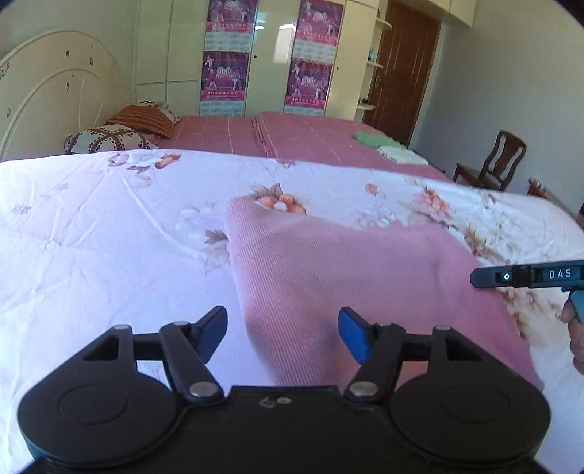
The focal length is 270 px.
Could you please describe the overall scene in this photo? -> A black two-fingered gripper reaches over a bed with a pale floral cover, where a pink piece of fabric lies in folds. On the right, a hand holds a dark-handled tool against the fabric. Behind the bed are a pink surface, patterned panels, a wooden door and a dark wooden chair.
Going by depth from the camera, is pixel (x=139, y=389) the nearer one relative to pixel (x=226, y=249)? (Y/N) -> Y
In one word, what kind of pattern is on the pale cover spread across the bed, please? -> Floral
Which object, pixel (x=297, y=171) or the floral bedspread at pixel (x=110, y=233), has more distance to the camera? -> pixel (x=297, y=171)
how far the floral bedspread at pixel (x=110, y=233) from pixel (x=139, y=389)
Report lengths in cm. A rough figure will do. -> ~24 cm
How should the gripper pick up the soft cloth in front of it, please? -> Gently pinch a raised fold.
